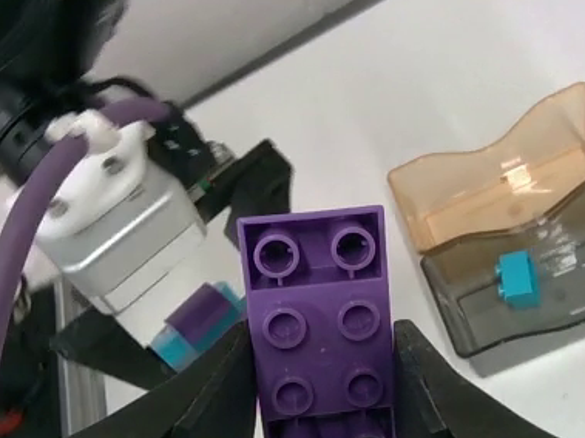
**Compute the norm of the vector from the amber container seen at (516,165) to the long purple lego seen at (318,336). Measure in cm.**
39.4

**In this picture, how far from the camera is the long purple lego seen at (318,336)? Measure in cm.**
13.4

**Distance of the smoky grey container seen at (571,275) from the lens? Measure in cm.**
42.5

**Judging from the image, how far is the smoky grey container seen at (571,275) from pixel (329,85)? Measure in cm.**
31.7

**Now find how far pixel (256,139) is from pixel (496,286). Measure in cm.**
30.0

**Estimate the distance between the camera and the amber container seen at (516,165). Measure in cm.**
48.0

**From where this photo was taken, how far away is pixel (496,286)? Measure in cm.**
44.5

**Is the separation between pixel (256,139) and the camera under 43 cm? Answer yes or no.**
no

